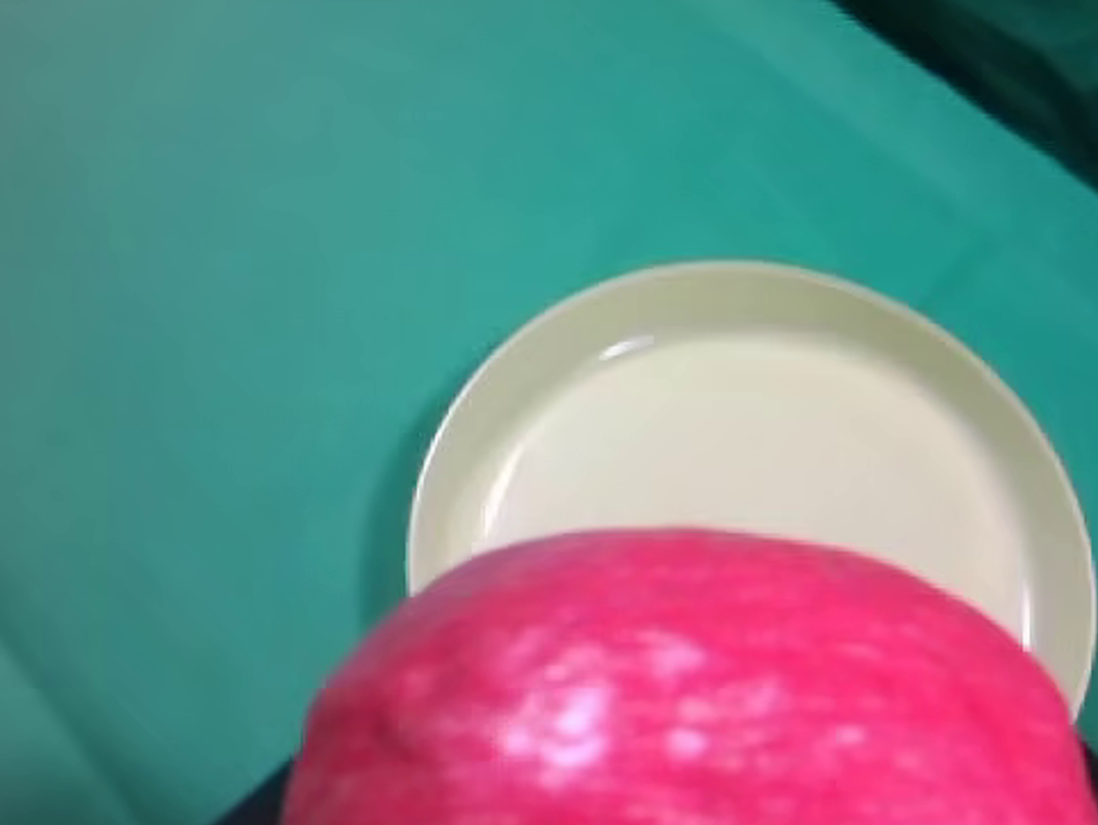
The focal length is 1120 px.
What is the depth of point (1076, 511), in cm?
31.3
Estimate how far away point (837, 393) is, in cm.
34.5
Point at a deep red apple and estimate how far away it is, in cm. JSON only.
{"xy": [648, 791], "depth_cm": 7.1}
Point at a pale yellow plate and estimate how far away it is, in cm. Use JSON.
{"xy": [752, 397], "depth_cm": 34.1}
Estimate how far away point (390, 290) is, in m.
0.35
